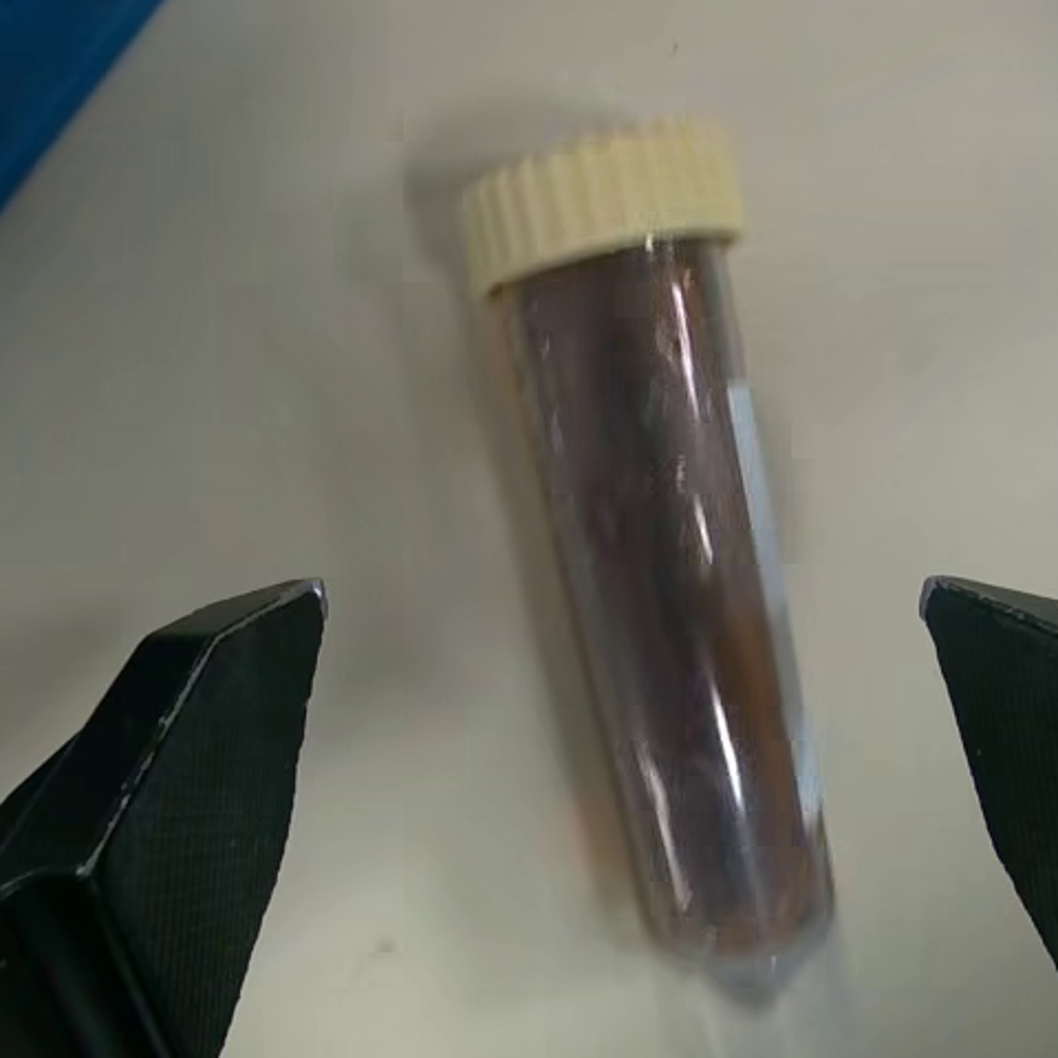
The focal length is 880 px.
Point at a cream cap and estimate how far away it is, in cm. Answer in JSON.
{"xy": [607, 203], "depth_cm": 10.5}
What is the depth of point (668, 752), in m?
0.117
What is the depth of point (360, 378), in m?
0.131
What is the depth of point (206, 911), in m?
0.069
